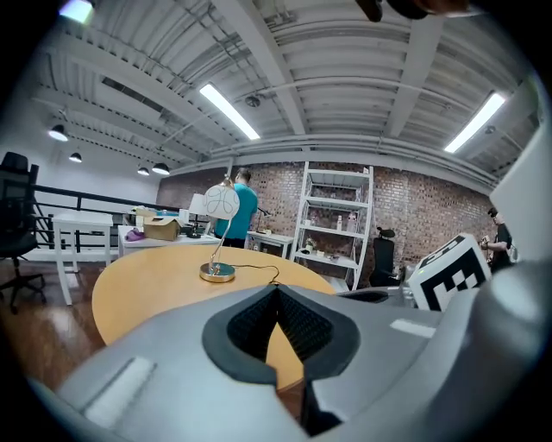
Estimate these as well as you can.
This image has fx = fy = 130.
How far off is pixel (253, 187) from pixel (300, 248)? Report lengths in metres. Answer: Roughly 1.778m.
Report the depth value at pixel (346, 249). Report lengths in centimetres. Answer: About 213.3cm from the camera.
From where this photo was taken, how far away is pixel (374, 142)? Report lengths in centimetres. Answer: That's 171.9cm.
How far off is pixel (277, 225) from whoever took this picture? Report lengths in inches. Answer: Roughly 107.5in from the viewpoint.
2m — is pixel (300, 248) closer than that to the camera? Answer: no
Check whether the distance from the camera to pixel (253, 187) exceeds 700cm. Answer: no
